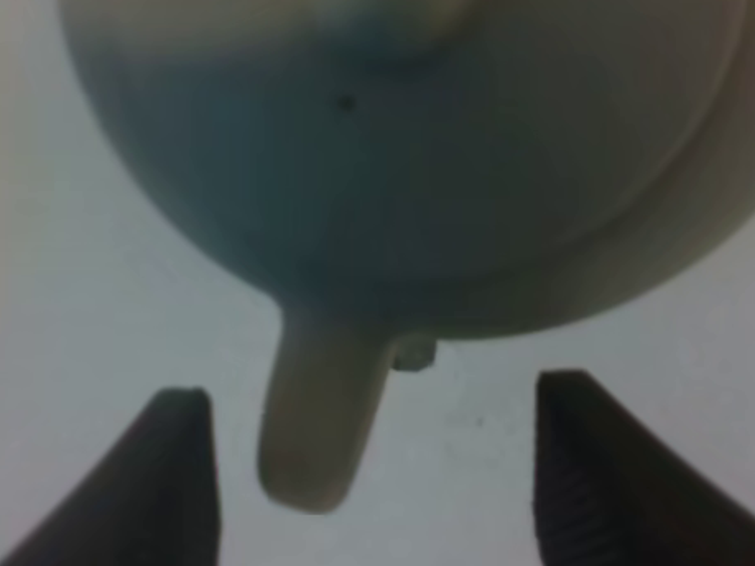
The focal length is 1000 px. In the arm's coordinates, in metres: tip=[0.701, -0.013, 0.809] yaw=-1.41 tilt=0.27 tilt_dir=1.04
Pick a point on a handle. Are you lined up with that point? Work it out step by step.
Handle: at (333, 361)
Going straight down, the gripper lands at: (398, 278)
Error right in the picture: about -0.012 m
Error up in the picture: about -0.016 m
Picture right, in the arm's axes = (cos(yaw), sin(yaw)) = (cos(-1.41), sin(-1.41)) = (0.160, -0.987)
Picture up, in the arm's axes = (-sin(yaw), cos(yaw)) = (0.987, 0.160)
Move = error right * picture right + error up * picture up = -0.012 * (0.160, -0.987) + (-0.016) * (0.987, 0.160) = (-0.018, 0.009) m
Target = tip + move = (0.701, -0.013) + (-0.018, 0.009) = (0.683, -0.004) m
Length of the move = sqrt((-0.018)^2 + 0.009^2) = 0.02012 m
Lined up (within 0.02 m)? 0.02012 >= 0.02, so no
